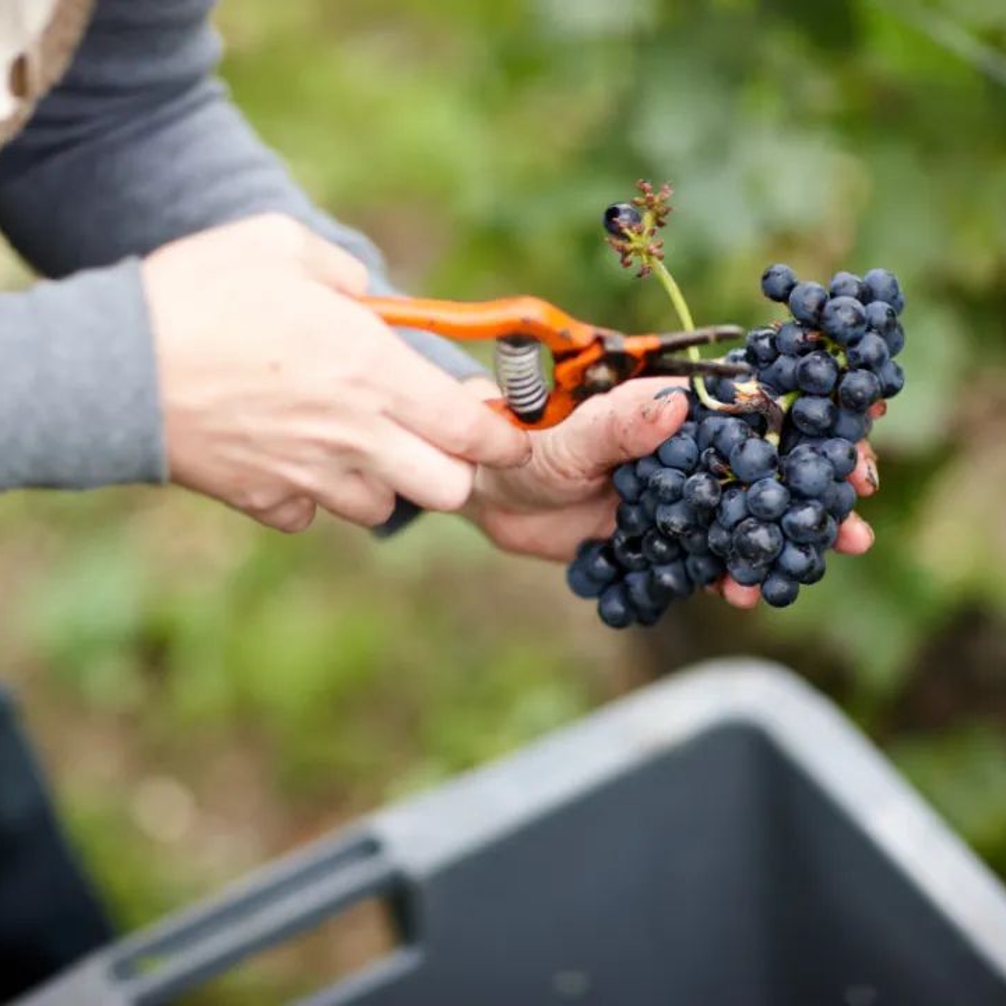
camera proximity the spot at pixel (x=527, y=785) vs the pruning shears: pruning shears
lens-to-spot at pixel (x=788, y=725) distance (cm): 112.8
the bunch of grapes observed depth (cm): 81.1
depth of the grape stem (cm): 86.3
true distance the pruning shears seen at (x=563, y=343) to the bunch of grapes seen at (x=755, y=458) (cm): 7.7
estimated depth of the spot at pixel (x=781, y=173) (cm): 118.2
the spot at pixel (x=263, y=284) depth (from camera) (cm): 85.3
